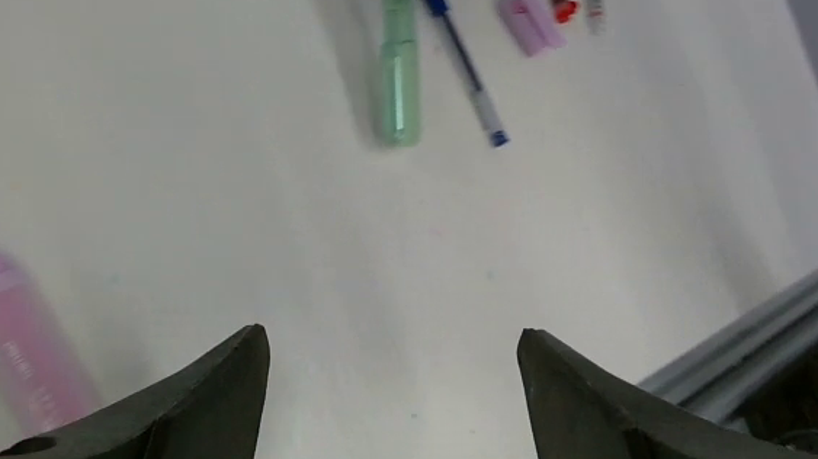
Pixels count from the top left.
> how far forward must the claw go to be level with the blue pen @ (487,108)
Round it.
around 21cm
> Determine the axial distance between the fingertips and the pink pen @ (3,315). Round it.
around 3cm
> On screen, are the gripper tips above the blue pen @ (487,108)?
no
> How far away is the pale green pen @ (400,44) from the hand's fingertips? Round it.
around 19cm
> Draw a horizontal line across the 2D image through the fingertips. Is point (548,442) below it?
yes
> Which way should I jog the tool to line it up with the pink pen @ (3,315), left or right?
left
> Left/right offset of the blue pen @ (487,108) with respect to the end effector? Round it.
right by 5cm
